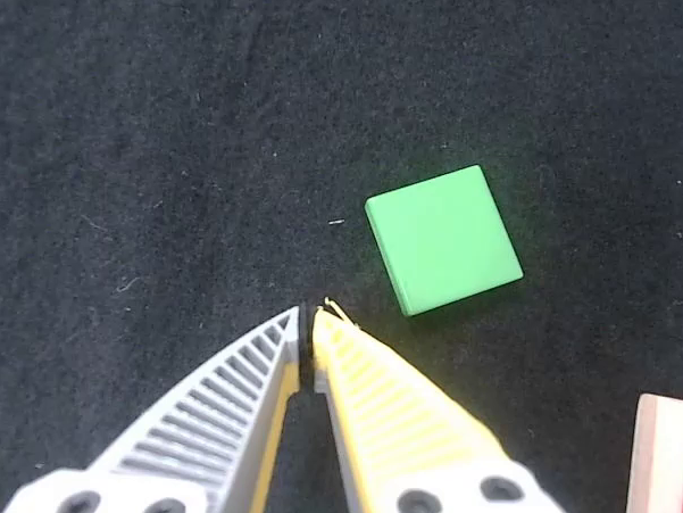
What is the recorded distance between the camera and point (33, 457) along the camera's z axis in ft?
0.45

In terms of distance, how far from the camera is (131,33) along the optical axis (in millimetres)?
156

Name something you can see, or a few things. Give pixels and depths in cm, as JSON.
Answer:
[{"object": "green square", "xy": [443, 238], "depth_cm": 14.5}]

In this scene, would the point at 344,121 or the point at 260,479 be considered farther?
the point at 344,121

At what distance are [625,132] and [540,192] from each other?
3.5cm

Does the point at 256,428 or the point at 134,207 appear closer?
the point at 256,428

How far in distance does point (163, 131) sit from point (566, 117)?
12.4 cm

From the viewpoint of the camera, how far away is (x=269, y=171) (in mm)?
153

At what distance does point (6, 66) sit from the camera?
0.15 meters

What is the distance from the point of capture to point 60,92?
0.500 feet

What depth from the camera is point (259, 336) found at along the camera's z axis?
116 mm

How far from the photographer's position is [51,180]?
5.85 inches

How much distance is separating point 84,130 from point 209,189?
0.04 meters

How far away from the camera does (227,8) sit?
0.16 metres

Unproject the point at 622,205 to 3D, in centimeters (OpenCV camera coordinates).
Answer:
(8.6, -1.6, 16.0)

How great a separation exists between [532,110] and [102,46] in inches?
5.26

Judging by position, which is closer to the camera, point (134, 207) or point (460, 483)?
point (460, 483)

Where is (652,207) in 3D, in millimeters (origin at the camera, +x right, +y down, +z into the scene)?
(95, -15, 160)
